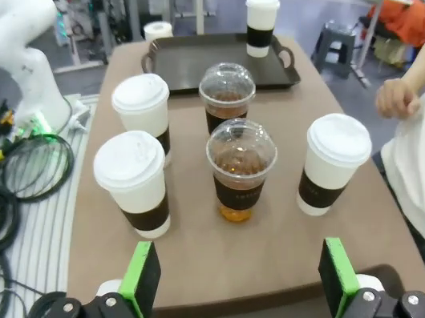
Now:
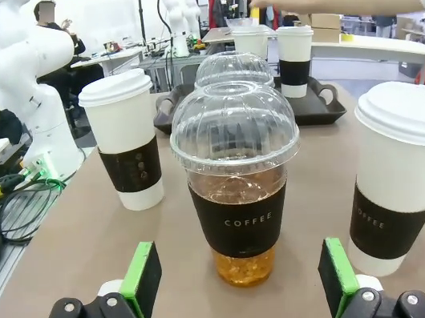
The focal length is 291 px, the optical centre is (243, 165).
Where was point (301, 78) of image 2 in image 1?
[265, 42]
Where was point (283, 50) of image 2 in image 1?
[250, 18]
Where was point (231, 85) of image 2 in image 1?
[241, 126]
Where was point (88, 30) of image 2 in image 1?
out of view
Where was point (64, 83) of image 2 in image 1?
hidden
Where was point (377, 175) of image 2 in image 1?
[315, 170]
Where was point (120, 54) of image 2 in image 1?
out of view
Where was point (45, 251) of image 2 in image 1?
[91, 213]
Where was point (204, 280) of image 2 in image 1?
[213, 220]
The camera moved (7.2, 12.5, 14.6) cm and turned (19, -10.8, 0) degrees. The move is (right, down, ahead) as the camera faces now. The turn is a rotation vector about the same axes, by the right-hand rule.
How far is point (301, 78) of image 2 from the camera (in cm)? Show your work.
Same point in image 1: (265, 42)
Lens distortion: too large to triangulate
Estimated depth ≈ 65.4 cm
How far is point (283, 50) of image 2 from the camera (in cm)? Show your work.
Same point in image 1: (250, 18)
Lens distortion: too large to triangulate
Estimated depth ≈ 63.1 cm
